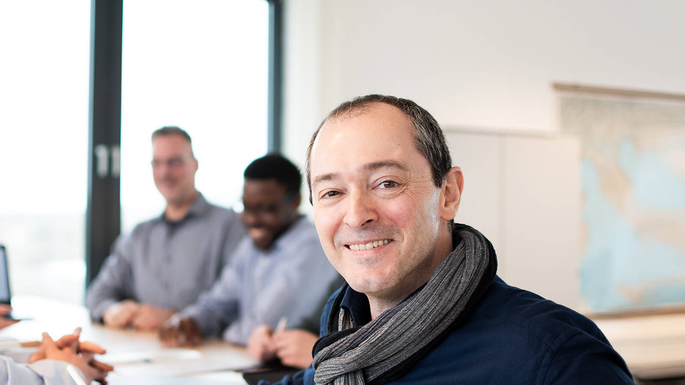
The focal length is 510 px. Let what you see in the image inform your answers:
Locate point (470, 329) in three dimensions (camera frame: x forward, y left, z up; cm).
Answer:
(85, -21, -23)

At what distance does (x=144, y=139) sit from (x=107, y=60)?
518 mm

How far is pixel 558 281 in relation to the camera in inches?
137

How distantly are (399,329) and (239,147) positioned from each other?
2754 millimetres

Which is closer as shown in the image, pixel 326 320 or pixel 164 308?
pixel 326 320

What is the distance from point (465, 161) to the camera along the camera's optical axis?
3.28 m

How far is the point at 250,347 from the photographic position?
1.73 meters

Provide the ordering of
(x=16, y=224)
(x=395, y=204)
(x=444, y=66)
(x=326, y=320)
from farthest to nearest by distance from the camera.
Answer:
(x=444, y=66), (x=16, y=224), (x=326, y=320), (x=395, y=204)

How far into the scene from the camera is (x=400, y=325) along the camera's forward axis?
0.86 m

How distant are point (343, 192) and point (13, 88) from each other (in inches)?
108

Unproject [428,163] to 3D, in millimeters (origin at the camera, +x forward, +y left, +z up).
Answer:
(966, -162, 54)

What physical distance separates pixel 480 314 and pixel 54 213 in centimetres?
287

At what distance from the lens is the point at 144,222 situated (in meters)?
2.96

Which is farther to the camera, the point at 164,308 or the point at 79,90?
the point at 79,90

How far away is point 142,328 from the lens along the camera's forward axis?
2.31m

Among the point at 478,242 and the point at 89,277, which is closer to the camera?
the point at 478,242

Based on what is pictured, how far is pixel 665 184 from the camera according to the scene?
13.5 feet

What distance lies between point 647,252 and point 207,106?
3.49m

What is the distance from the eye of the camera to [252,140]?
351 centimetres

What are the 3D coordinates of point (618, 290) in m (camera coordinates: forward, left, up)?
(3.85, -2.08, -0.73)

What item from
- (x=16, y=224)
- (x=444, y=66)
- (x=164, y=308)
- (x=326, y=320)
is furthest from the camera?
(x=444, y=66)

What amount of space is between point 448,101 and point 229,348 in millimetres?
2277

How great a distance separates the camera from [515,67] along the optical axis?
3643 mm
